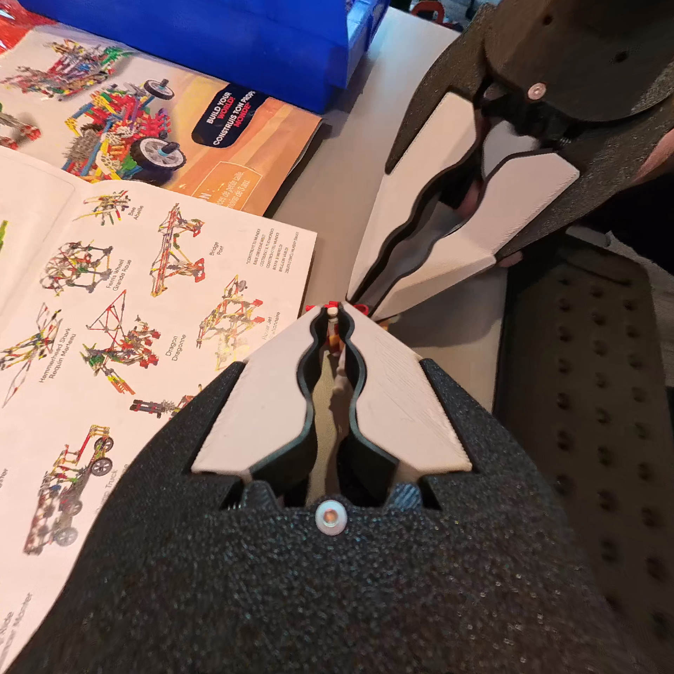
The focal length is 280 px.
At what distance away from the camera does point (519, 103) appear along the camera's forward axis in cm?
11.7

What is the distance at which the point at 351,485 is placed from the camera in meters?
0.146

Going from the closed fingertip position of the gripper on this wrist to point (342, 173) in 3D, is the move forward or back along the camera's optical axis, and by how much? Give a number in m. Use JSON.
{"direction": "forward", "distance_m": 0.072}

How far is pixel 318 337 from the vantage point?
10.7 centimetres

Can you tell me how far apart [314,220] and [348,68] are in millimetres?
115

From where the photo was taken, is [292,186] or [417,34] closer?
[292,186]

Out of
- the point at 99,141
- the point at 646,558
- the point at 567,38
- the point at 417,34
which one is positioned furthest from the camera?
the point at 417,34

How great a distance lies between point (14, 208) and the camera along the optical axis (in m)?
0.154

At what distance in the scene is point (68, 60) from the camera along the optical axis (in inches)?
8.59

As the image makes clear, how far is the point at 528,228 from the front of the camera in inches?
4.57

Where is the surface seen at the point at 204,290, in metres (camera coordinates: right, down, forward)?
(-0.073, -0.026, 0.155)

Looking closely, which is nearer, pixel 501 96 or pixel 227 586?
pixel 227 586

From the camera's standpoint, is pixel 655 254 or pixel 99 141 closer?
pixel 99 141

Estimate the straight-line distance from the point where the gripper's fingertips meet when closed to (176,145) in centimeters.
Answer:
17.2

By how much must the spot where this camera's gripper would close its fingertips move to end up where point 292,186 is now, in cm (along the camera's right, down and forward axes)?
(-3.3, -9.7, 6.0)

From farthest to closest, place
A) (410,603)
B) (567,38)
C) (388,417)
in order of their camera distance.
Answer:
(567,38) > (388,417) > (410,603)

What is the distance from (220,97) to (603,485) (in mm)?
346

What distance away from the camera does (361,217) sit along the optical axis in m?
0.211

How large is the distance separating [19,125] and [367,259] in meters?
0.251

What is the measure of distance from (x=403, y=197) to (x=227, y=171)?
12.3 centimetres

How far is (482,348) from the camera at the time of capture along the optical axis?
0.185 metres

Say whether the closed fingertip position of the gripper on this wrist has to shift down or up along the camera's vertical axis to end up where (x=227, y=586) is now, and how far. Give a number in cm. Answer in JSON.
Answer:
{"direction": "down", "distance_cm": 5.4}

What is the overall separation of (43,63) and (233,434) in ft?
1.108

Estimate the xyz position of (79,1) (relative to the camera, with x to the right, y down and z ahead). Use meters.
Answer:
(-0.199, -0.260, 0.219)

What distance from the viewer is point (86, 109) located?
0.661ft

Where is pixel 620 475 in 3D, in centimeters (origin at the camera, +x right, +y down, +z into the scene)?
(14.8, 7.2, 14.7)

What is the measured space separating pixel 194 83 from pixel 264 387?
0.261 meters
